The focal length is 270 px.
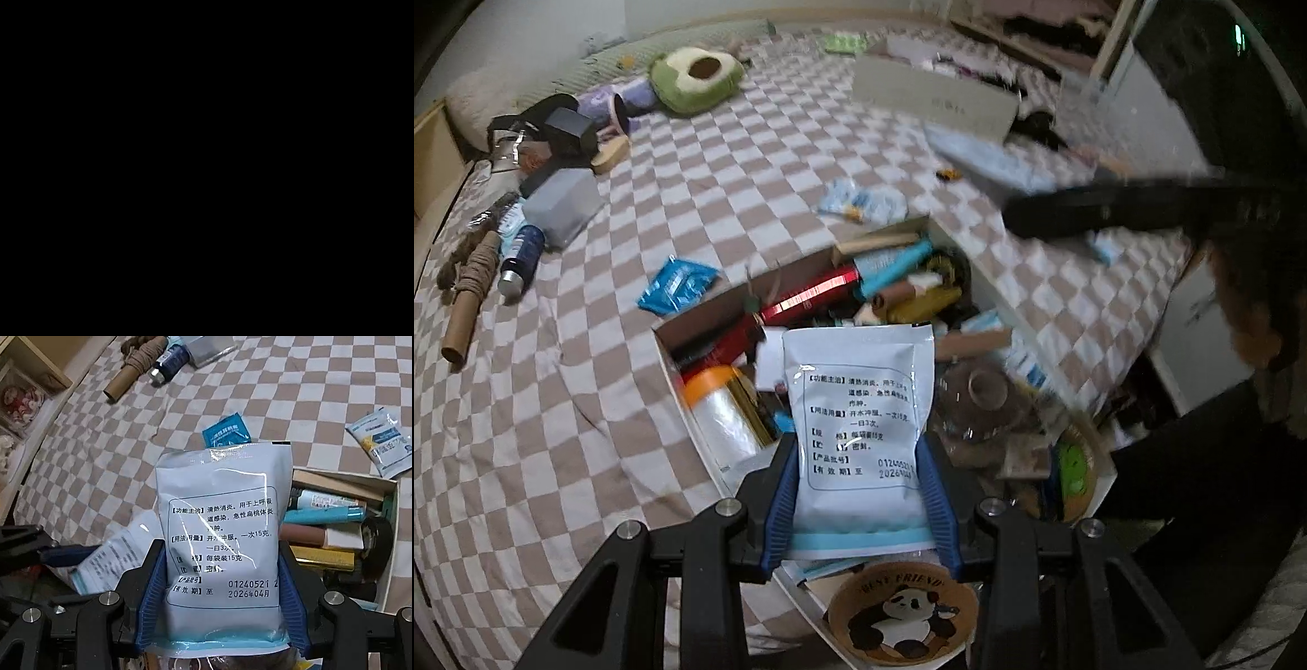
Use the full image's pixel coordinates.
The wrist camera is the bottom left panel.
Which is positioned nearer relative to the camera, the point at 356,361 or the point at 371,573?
the point at 371,573

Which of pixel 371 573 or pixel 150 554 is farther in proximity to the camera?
pixel 371 573

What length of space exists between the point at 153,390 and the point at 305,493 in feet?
1.373

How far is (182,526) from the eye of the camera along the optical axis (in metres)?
0.117

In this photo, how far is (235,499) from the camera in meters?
0.115

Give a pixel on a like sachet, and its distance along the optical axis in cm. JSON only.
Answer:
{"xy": [223, 528], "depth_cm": 11.2}

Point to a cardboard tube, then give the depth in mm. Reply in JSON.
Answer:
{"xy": [126, 377], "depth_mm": 558}

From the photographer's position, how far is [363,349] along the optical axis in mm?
346

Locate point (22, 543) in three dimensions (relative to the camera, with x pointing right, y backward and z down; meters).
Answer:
(-0.164, -0.198, 0.040)

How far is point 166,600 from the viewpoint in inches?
4.32

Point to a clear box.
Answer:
[209,342]

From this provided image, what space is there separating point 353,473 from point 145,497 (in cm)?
29.1

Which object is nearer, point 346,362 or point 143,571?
point 143,571

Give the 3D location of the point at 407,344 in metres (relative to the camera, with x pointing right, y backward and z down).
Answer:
(0.346, -0.306, -0.266)

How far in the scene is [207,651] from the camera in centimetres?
9.8

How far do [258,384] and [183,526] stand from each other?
1.241 ft

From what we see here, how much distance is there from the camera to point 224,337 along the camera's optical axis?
475 millimetres

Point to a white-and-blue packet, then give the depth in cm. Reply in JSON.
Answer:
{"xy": [387, 445], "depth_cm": 26.5}

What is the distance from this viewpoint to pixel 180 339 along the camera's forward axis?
502 millimetres

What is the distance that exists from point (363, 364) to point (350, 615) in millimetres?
423

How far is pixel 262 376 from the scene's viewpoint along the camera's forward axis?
0.423 metres
